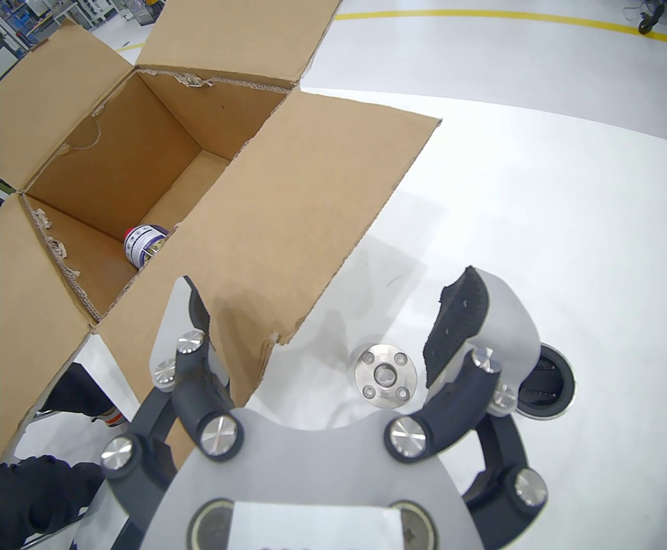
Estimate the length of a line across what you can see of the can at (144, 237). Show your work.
Physical span ≈ 5.6 cm
Edge pixels: (127, 258), (155, 224)
Span in the image = √((155 − 127)² + (258 − 224)²) = 44 px
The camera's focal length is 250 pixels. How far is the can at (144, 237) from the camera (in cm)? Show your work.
Distance = focal length × physical span ÷ span in the image = 250 × 5.6 ÷ 44 = 31.8 cm
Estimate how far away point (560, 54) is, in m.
1.094
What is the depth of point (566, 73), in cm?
104.2
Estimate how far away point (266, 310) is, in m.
0.133
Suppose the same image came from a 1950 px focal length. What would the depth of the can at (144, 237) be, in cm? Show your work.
Distance = focal length × physical span ÷ span in the image = 1950 × 5.6 ÷ 44 = 248.2 cm
